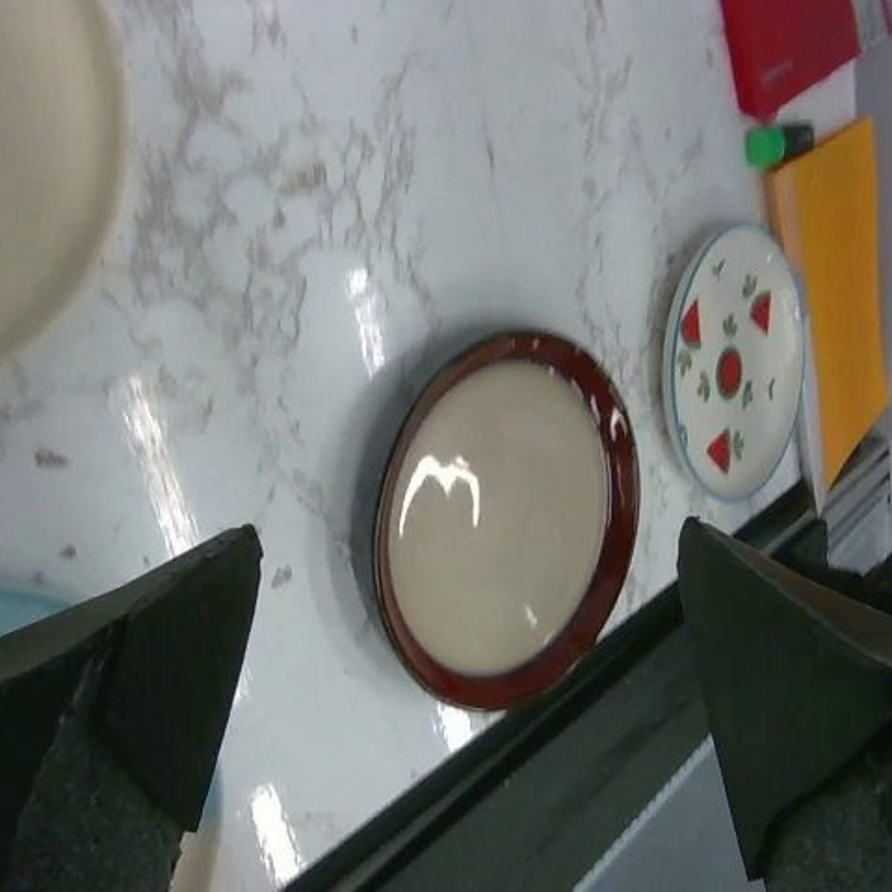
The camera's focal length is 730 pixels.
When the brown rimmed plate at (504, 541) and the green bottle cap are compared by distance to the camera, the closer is the brown rimmed plate.
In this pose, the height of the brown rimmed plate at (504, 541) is 0.018 meters.
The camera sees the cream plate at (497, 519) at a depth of 0.401 meters.
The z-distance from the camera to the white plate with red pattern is 0.553 meters.
